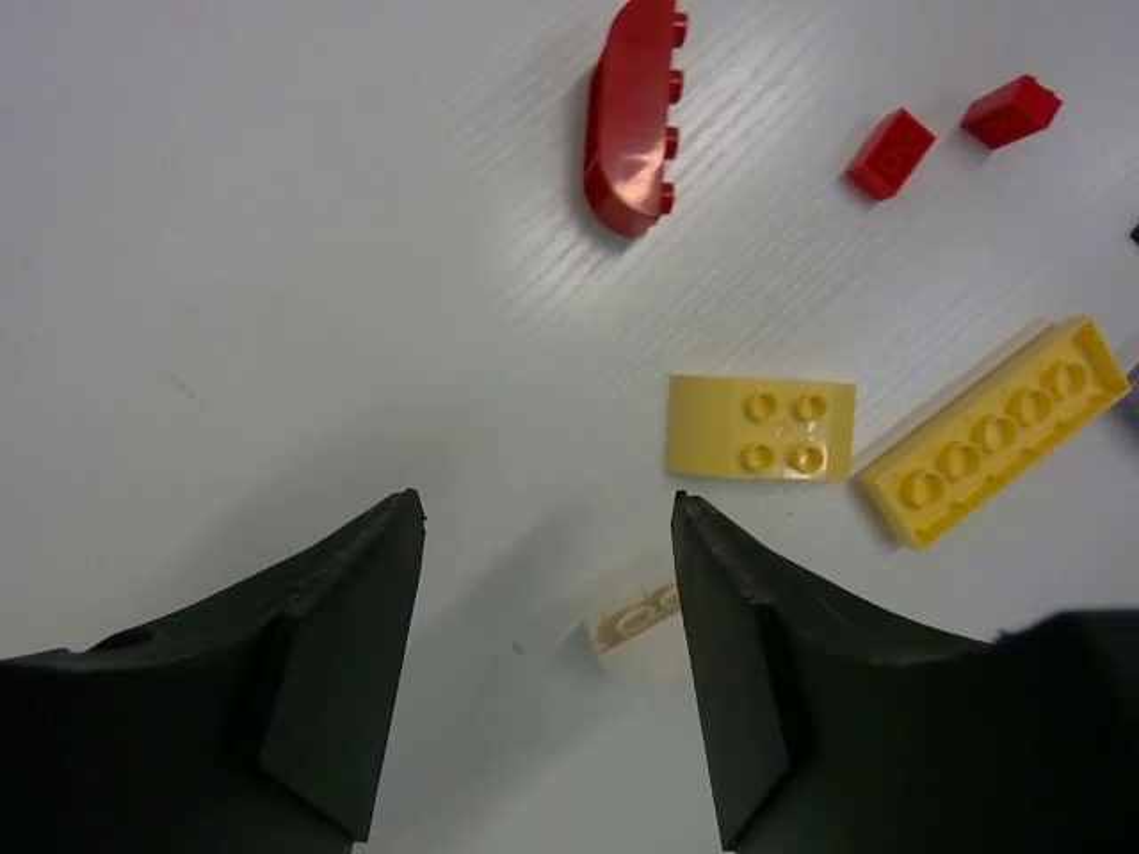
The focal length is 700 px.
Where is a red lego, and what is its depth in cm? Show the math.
Position in the image: (899, 141)
Edge pixels: (869, 140), (912, 171)
Size in pixels = √((912 - 869)² + (171 - 140)²) = 53 px
True size ≈ 1.8 cm
Depth = focal length · true size / size in pixels = 700 · 1.8 / 53 = 23.8 cm
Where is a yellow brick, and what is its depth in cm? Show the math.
Position in the image: (1061, 381)
Edge pixels: (887, 515), (1105, 346)
Size in pixels = √((1105 - 887)² + (515 - 346)²) = 276 px
True size ≈ 9.6 cm
Depth = focal length · true size / size in pixels = 700 · 9.6 / 276 = 24.3 cm
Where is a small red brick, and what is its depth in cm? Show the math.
Position in the image: (1022, 107)
Edge pixels: (999, 89), (1023, 137)
Size in pixels = √((1023 - 999)² + (137 - 89)²) = 54 px
True size ≈ 1.7 cm
Depth = focal length · true size / size in pixels = 700 · 1.7 / 54 = 22.0 cm
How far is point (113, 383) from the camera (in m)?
0.207
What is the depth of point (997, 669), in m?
0.042
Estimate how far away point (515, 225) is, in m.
0.219
